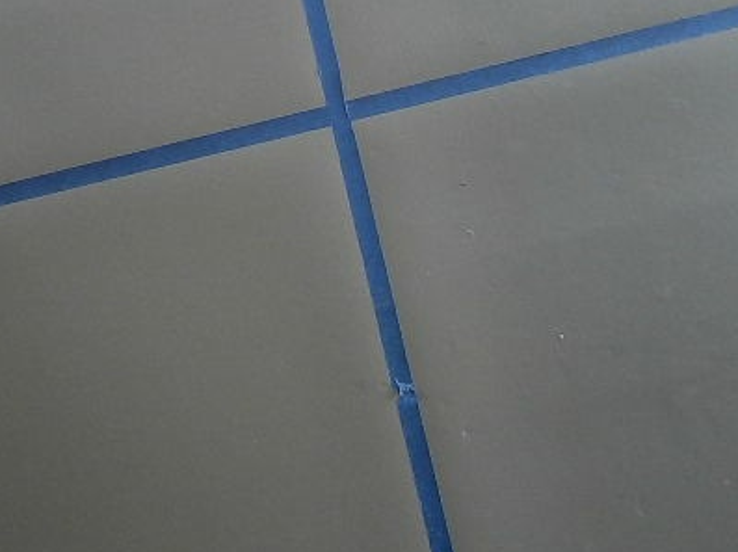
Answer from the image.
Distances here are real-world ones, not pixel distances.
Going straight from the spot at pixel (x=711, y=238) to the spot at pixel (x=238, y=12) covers 10 inches.
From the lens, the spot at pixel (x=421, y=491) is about 16 inches away.
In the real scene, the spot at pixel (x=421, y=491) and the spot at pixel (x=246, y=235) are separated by 6 inches, point to point.
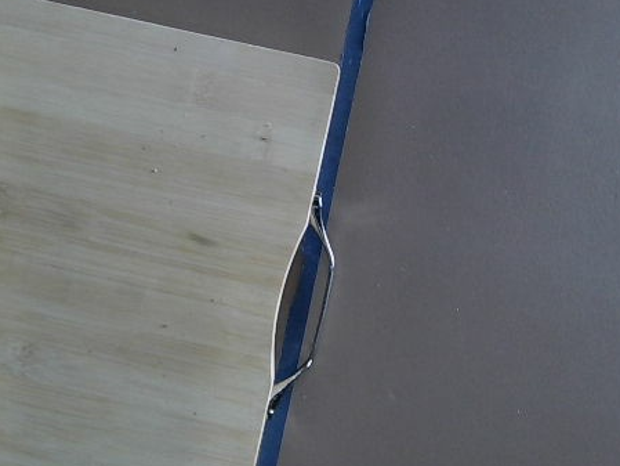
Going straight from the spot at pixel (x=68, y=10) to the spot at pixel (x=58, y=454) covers 9 inches.
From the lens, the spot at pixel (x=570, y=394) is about 13 inches away.
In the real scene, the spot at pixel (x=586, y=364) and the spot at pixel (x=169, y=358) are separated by 9 inches, point to point.
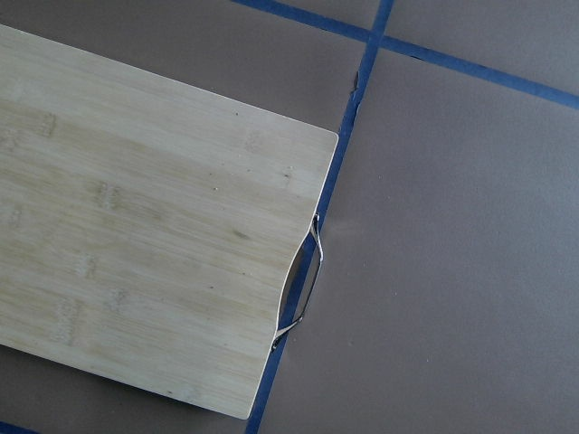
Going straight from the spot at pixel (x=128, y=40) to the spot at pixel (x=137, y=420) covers 12 inches.
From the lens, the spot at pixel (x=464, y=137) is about 14 inches away.
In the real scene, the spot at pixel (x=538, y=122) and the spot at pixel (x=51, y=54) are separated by 16 inches, point to point.
